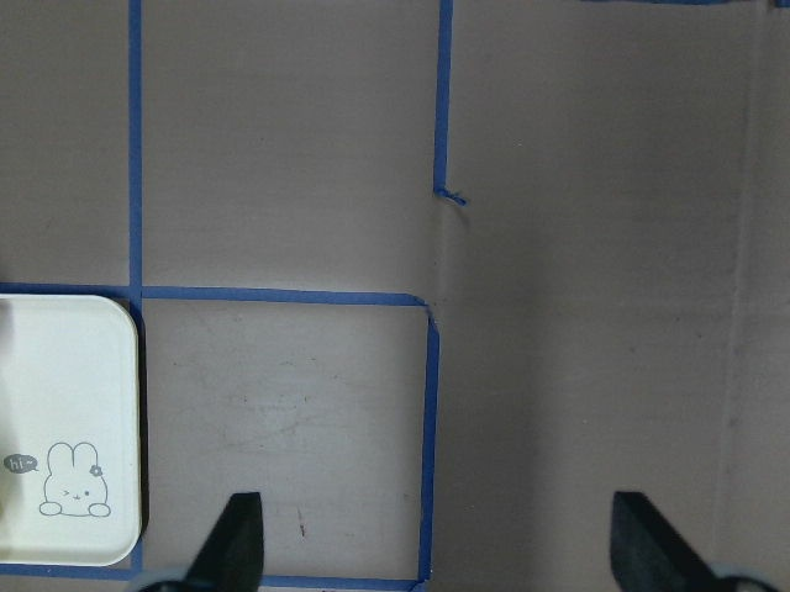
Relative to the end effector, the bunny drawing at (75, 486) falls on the left.
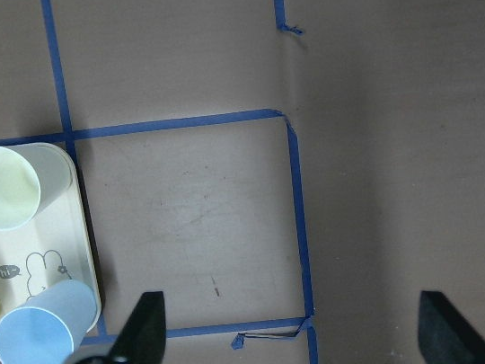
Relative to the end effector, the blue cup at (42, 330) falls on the left.
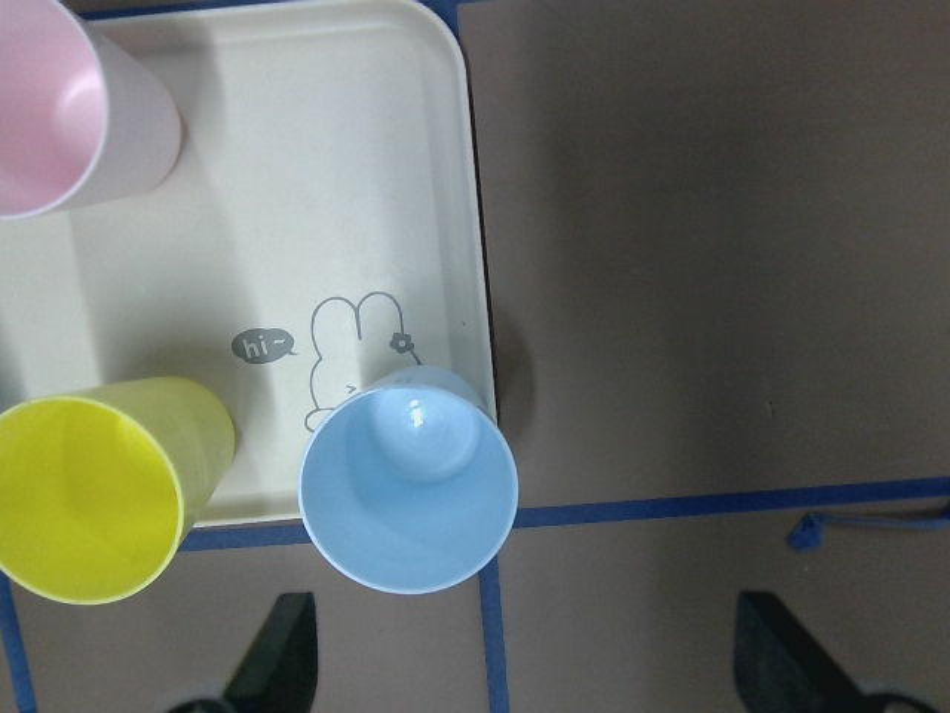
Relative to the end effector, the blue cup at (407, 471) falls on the left.
